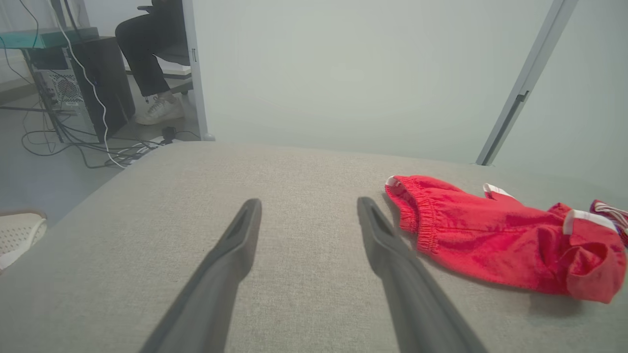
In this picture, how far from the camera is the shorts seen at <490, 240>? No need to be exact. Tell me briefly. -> 27 cm from the camera.
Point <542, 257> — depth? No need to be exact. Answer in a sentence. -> Point <542, 257> sits about 26 cm away.
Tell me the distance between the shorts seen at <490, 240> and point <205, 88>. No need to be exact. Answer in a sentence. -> That's roughly 83 cm.
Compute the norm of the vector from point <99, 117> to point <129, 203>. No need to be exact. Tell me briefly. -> Best guess: 126 cm.
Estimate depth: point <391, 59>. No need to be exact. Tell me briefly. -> Approximately 69 cm.
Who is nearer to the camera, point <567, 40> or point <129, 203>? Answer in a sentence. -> Point <129, 203> is the nearer one.
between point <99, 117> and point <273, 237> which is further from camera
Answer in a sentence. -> Point <99, 117> is the more distant one.
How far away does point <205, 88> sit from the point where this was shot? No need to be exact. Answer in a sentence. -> Its depth is about 76 cm.
